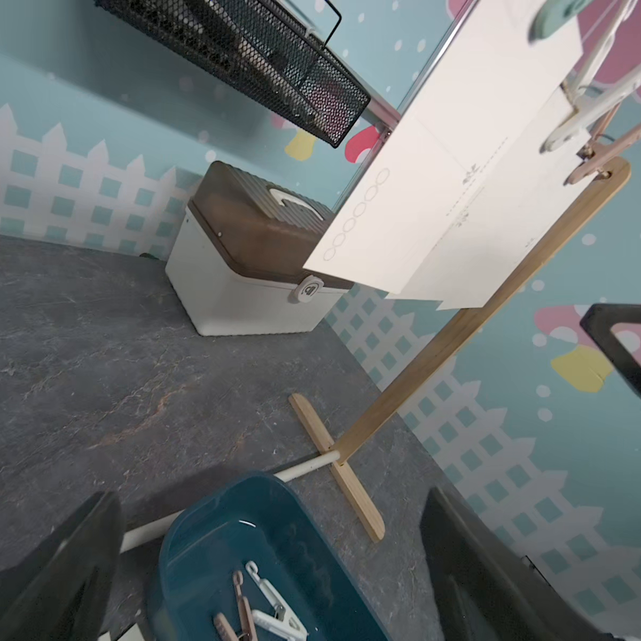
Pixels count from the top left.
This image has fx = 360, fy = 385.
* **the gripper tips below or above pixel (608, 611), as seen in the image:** Above
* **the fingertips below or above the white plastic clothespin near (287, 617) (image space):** Above
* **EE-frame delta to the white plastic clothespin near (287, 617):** Right: 17 millimetres, down: 306 millimetres and forward: 116 millimetres
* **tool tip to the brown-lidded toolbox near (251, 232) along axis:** 428 millimetres
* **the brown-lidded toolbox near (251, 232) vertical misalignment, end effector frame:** Down: 45 millimetres
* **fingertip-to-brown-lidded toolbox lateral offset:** Left: 23 millimetres
